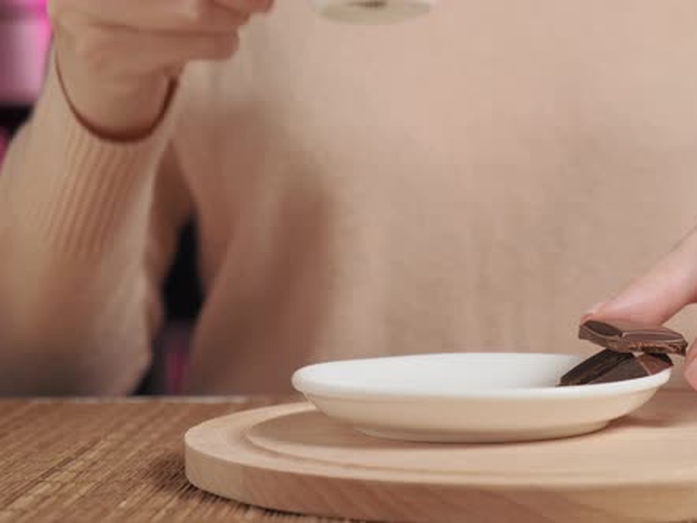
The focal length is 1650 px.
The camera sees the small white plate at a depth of 20.2 inches.
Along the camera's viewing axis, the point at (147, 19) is 26.0 inches out.
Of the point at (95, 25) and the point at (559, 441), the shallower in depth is the point at (559, 441).
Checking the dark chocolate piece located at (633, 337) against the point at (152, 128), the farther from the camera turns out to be the point at (152, 128).
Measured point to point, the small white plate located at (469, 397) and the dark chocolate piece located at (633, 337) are 2.9 inches apart.
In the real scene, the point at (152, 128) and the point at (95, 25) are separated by 4.0 inches, point to point.
